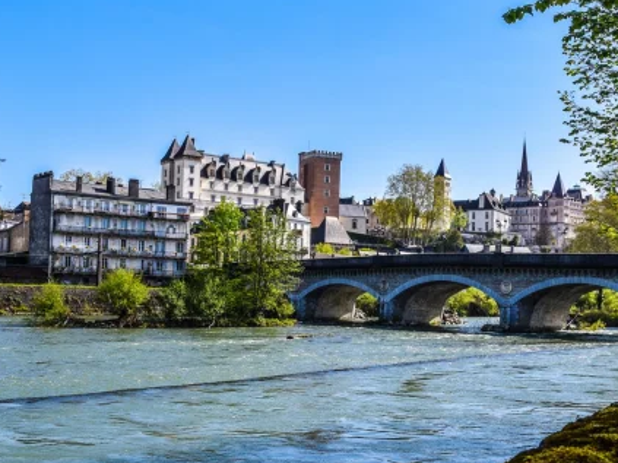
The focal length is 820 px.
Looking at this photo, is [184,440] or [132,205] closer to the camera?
[184,440]

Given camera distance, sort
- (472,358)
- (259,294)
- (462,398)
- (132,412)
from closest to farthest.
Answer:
(132,412) → (462,398) → (472,358) → (259,294)

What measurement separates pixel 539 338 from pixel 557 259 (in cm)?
478

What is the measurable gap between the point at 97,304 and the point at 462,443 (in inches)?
1812

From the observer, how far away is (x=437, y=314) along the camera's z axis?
5489cm

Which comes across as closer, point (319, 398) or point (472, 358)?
point (319, 398)

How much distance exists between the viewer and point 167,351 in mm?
27454

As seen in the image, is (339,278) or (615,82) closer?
(615,82)

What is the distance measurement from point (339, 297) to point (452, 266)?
13.8m

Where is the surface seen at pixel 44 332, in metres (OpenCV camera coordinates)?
(-11.24, 4.29, 35.33)

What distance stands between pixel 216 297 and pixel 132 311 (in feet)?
16.2

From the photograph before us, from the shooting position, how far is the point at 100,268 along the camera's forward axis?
68929 millimetres

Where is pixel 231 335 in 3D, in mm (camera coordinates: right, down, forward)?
(-3420, 4590, 36549)

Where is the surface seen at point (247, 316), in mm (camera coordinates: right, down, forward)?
(-3362, 4653, 45331)

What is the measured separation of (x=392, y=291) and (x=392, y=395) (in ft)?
114

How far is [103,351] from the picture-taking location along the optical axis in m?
26.9

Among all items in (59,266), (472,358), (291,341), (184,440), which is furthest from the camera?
(59,266)

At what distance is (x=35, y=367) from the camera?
21558 mm

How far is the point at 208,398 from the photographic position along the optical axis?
1466 cm

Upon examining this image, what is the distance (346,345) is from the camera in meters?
31.6

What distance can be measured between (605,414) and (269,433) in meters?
7.88

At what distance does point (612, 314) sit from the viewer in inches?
2017

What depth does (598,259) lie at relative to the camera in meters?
39.1
